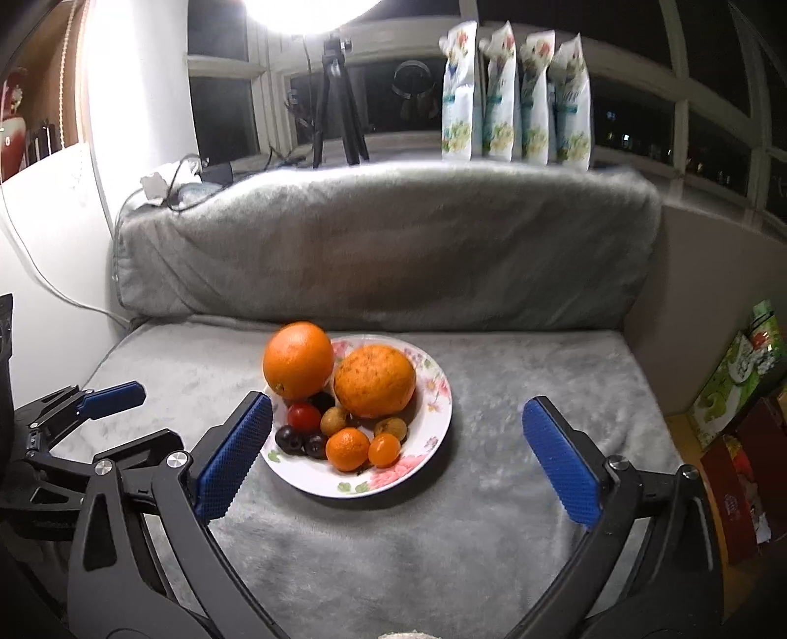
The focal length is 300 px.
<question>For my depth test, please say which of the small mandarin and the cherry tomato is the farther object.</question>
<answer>The cherry tomato is further away.</answer>
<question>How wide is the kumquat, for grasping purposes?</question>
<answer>I'd estimate 0.023 meters.</answer>
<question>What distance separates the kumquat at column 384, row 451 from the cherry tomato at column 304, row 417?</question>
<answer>Straight line: 0.080 meters.</answer>
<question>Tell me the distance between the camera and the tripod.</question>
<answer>Estimated at 0.328 meters.</answer>
